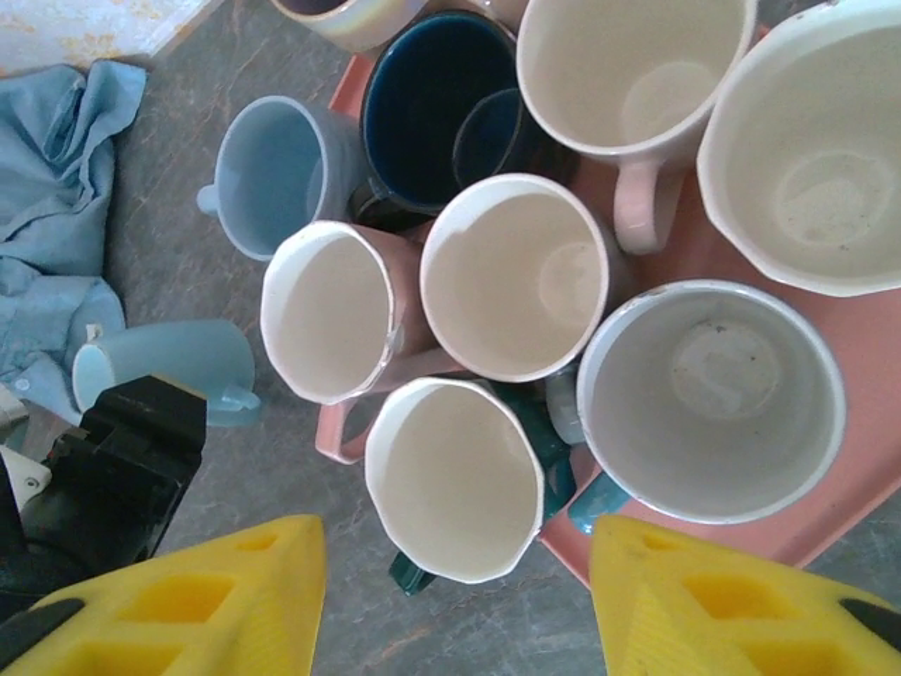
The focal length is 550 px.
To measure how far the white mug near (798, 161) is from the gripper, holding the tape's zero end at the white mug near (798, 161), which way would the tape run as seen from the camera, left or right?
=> Left.
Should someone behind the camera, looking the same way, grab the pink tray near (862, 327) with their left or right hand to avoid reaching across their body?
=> Right.
